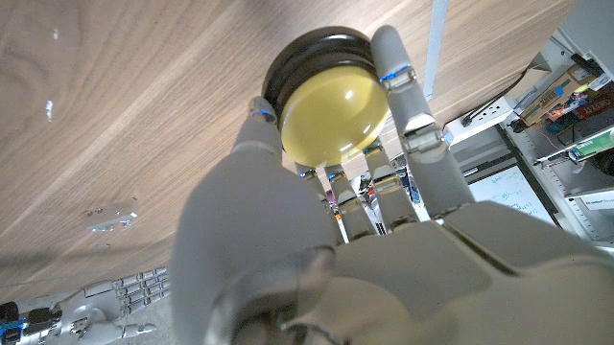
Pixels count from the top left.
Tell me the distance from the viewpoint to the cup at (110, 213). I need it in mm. approximately 357 millimetres
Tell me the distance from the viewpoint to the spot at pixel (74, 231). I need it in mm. approximately 404 millimetres
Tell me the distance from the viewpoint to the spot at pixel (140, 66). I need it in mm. approximately 189 millimetres
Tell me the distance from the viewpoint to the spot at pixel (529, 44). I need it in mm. approximately 381 millimetres
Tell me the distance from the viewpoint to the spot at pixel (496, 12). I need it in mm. approximately 284 millimetres
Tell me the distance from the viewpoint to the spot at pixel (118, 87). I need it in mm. approximately 198 millimetres
